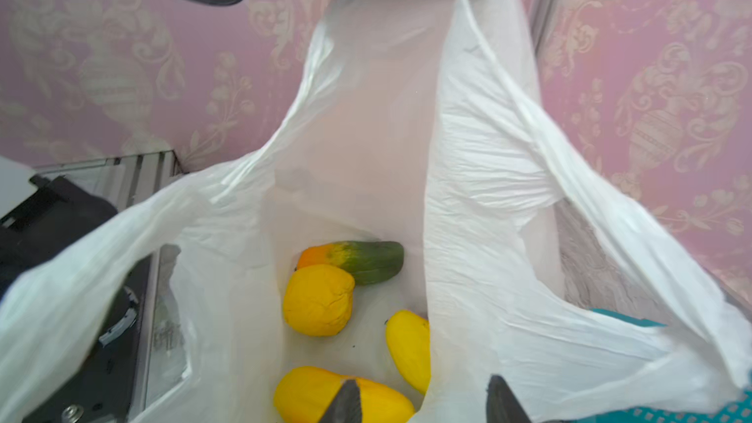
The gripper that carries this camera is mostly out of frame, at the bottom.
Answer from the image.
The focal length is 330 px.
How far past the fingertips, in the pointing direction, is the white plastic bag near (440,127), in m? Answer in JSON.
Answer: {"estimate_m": 0.118}
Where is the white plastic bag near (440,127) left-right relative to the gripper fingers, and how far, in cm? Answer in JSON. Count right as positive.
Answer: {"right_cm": 1.0}
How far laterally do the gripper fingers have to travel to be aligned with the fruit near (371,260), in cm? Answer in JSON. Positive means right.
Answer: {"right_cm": -5.9}
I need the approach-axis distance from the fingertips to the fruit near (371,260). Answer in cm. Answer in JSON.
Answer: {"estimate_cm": 25.9}
